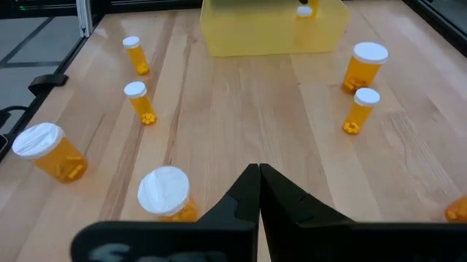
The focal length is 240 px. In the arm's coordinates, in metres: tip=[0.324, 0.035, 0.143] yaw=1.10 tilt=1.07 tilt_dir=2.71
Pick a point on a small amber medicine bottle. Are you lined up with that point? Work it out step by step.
Small amber medicine bottle: pixel (164, 199)
Going straight down, the gripper lands at: (257, 254)
Error right in the image ≈ -0.076 m
Error up in the image ≈ 0.029 m
Image right, in the arm's axes = (cos(yaw), sin(yaw)) = (cos(1.10), sin(1.10)) = (0.454, 0.891)
Image up, in the arm's axes = (-sin(yaw), cos(yaw)) = (-0.891, 0.454)
Move = error right × image right + error up × image up = -0.076 × (0.454, 0.891) + 0.029 × (-0.891, 0.454) = (-0.060, -0.055) m
Target = tip + move = (0.324, 0.035) + (-0.060, -0.055) = (0.264, -0.020) m
Distance to move = √((-0.060)² + (-0.055)²) = 0.081 m
Lined up (within 0.02 m)? 0.081 ≥ 0.02, so no
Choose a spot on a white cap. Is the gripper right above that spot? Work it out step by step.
White cap: pixel (39, 138)
Going straight down, the gripper lands at: (257, 254)
Error right in the image ≈ -0.223 m
Error up in the image ≈ 0.097 m
Image right, in the arm's axes = (cos(yaw), sin(yaw)) = (cos(1.10), sin(1.10)) = (0.454, 0.891)
Image up, in the arm's axes = (-sin(yaw), cos(yaw)) = (-0.891, 0.454)
Move = error right × image right + error up × image up = -0.223 × (0.454, 0.891) + 0.097 × (-0.891, 0.454) = (-0.188, -0.155) m
Target = tip + move = (0.324, 0.035) + (-0.188, -0.155) = (0.136, -0.120) m
Distance to move = √((-0.188)² + (-0.155)²) = 0.244 m
Lined up (within 0.02 m)? 0.244 ≥ 0.02, so no
